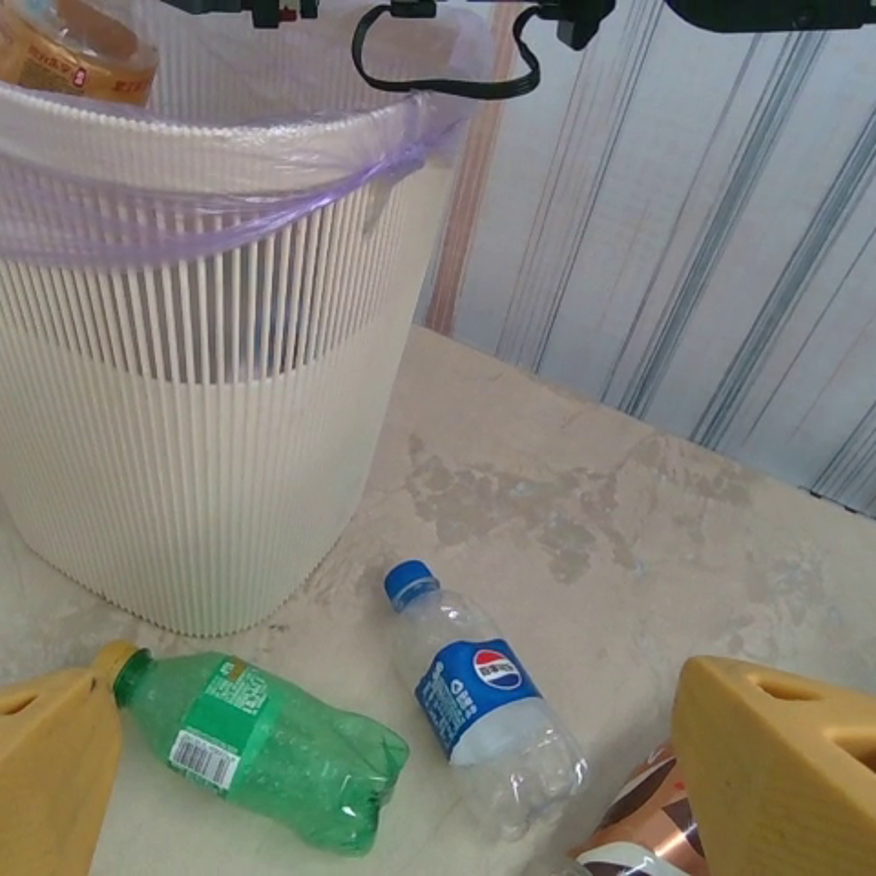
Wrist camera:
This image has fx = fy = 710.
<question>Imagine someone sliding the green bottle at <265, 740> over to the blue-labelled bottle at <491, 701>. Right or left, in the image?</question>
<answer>Right</answer>
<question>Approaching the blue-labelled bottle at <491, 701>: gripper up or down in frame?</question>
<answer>Down</answer>
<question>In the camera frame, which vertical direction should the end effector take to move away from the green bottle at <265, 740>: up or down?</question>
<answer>Up</answer>
